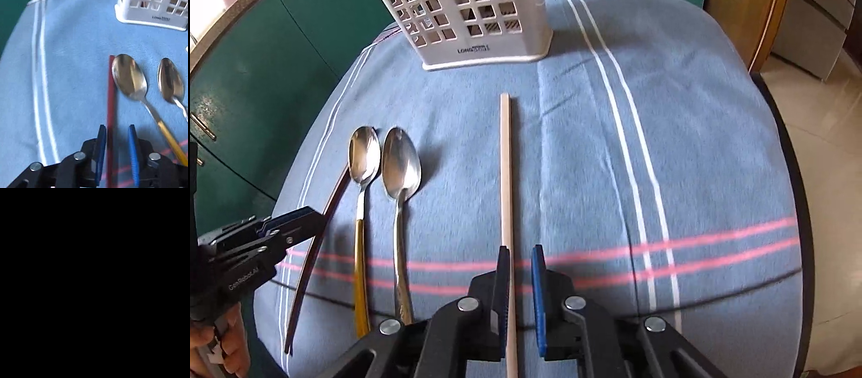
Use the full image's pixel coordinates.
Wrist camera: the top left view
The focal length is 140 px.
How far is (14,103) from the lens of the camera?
0.147 meters

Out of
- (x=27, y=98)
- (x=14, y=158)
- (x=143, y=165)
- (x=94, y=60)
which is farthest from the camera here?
(x=94, y=60)

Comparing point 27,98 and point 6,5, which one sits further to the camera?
point 6,5

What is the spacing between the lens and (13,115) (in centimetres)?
14.1

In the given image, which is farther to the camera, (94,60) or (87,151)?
(94,60)

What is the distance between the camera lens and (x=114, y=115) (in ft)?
0.468

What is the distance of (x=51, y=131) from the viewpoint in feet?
0.441

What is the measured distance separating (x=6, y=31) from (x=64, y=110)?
2.268ft

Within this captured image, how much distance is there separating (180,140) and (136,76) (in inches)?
3.35

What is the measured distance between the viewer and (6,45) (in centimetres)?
19.3

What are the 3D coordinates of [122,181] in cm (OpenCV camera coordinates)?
(2.3, 7.9, 11.2)

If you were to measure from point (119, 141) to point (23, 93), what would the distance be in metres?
0.117

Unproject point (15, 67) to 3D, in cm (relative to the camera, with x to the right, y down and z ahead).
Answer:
(-10.6, -3.4, 17.0)

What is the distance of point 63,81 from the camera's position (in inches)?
6.32

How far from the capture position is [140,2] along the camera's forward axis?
0.575ft

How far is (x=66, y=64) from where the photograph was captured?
0.564 ft

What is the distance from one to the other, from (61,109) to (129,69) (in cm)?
8.3

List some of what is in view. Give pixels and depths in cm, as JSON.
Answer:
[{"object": "dark red chopstick", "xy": [111, 107], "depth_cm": 14.6}]
